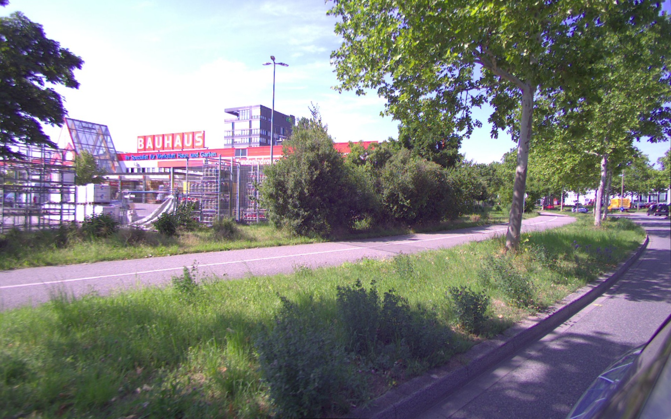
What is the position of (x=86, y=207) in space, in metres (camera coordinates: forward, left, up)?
(21.29, 14.98, -0.10)

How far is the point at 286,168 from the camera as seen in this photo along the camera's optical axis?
42.3 feet

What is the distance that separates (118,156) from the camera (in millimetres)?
67760

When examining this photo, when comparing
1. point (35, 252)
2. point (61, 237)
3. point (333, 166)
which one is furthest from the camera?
point (333, 166)

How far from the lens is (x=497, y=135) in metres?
11.6

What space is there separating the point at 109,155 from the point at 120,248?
7051 cm

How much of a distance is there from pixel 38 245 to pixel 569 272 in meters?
11.9

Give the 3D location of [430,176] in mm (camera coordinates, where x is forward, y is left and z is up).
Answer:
(17952, -5153, 1469)

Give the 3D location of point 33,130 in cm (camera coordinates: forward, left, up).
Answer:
(1266, 1088, 262)

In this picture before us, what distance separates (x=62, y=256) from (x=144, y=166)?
6405 centimetres

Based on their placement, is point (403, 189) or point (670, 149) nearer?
point (403, 189)

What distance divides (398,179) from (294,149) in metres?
6.46

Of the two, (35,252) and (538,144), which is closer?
(35,252)

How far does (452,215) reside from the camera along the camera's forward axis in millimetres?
21585

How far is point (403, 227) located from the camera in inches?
652

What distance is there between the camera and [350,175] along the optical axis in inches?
632

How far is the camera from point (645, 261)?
9.90 m

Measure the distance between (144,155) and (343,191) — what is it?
62500 mm

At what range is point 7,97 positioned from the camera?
9965mm

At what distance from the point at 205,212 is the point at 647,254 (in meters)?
19.5

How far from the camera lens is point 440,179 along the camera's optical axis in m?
18.6

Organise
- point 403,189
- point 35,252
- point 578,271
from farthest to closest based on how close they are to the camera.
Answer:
point 403,189
point 35,252
point 578,271

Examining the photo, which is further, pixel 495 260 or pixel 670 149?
pixel 670 149
